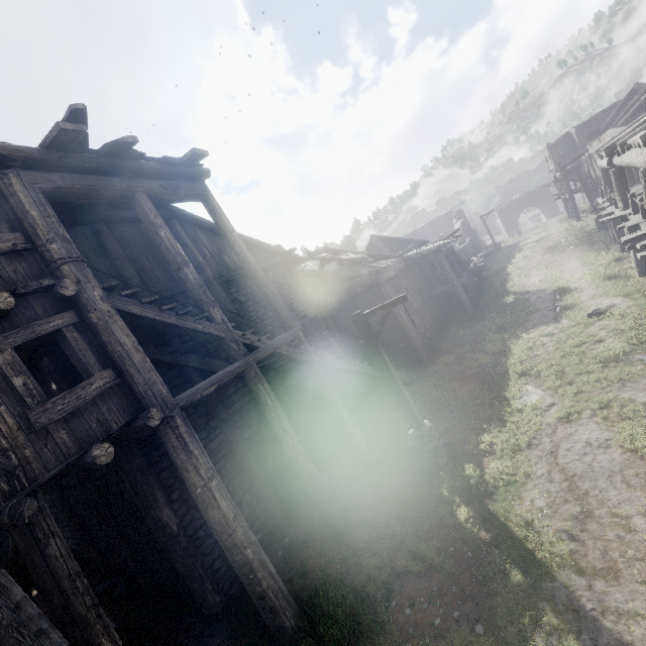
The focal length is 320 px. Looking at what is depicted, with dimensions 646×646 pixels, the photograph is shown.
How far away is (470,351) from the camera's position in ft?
50.5

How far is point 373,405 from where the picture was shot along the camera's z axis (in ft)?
47.4

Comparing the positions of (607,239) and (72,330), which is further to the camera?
(607,239)

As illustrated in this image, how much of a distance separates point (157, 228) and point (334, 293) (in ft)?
38.1

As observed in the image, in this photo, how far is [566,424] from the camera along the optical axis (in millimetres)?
7754

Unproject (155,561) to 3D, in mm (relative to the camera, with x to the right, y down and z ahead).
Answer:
(-4190, 5988, 8102)

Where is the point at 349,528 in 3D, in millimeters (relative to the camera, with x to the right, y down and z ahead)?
(686, 5271, 8289)

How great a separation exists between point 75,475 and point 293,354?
21.3ft

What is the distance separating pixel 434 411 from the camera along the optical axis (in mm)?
11797

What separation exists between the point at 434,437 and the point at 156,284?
9.06 meters

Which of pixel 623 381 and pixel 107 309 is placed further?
pixel 623 381

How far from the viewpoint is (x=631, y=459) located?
20.0ft

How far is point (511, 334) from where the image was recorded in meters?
14.3

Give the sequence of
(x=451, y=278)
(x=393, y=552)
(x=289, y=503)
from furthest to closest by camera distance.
(x=451, y=278), (x=289, y=503), (x=393, y=552)

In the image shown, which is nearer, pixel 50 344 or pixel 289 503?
pixel 50 344

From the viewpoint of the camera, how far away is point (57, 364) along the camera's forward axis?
7.07 metres

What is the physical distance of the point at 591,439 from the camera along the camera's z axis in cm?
697

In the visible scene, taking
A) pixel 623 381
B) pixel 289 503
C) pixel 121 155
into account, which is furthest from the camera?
pixel 289 503

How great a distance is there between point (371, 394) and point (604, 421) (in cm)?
925

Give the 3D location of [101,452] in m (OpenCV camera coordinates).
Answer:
(-3.37, 1.97, 4.91)

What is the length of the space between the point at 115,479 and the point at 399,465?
7.62 m

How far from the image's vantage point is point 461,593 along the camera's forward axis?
216 inches

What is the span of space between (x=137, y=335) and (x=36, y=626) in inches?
216
